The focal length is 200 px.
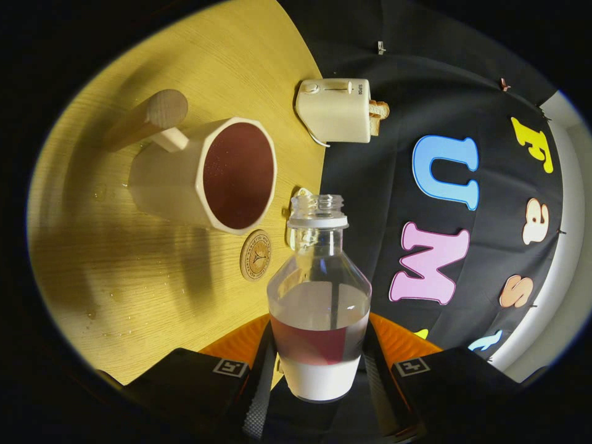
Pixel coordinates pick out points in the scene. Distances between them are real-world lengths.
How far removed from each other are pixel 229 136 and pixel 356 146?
0.690 meters

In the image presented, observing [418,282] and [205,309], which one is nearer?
[205,309]

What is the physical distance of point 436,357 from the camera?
5.3 centimetres

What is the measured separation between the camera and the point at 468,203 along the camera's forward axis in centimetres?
55.6

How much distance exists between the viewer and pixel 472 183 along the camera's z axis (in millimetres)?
545

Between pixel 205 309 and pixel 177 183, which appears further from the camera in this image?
pixel 205 309

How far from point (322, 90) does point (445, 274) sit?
2.658 feet

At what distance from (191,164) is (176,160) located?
0.056ft

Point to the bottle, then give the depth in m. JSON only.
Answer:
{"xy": [319, 303], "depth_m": 0.090}

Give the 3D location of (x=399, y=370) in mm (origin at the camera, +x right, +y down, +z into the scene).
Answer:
(40, 71, 53)

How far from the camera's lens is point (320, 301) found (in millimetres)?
90

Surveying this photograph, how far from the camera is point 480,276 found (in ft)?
1.774

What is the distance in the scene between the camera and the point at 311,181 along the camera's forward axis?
1.791ft

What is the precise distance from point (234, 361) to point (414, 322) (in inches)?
34.55

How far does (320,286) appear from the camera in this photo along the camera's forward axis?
0.092m

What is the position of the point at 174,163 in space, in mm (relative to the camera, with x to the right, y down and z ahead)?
(-68, -37, 92)

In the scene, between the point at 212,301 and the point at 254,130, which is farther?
the point at 212,301

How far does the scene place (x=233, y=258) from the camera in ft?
0.837
